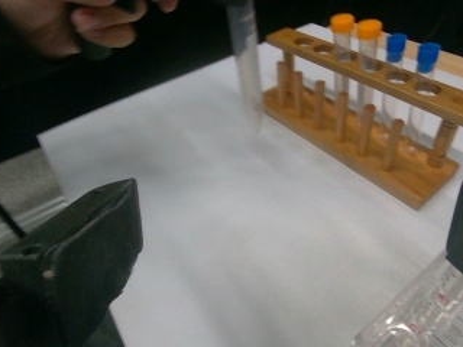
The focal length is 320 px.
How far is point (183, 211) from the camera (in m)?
0.308
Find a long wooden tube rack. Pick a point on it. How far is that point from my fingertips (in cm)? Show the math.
Where the fingertips would meet: at (286, 191), depth ≈ 11.2 cm
Long wooden tube rack: at (410, 172), depth ≈ 29.9 cm
Ahead = object depth - fingertip depth = 29.9 - 11.2 = 18.7 cm
Right of the fingertips ≈ 13.3 cm
Down from the fingertips ≈ -0.7 cm
Total distance = √(ahead² + right² + down²) = √(18.7² + 13.3² + (-0.7)²) = 23.0 cm
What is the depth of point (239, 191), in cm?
32.1
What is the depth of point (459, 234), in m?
0.080
